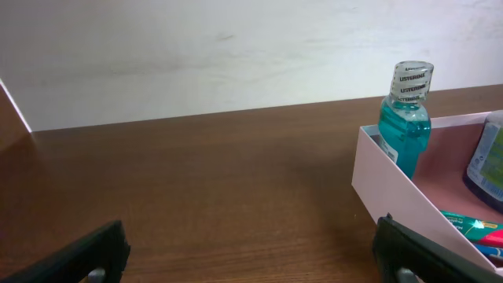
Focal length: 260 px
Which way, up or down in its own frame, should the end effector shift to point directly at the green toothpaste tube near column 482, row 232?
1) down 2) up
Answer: 1
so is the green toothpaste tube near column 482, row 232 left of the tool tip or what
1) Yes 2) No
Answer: 2
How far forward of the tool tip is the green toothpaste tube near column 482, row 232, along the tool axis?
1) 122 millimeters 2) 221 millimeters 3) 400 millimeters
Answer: 1
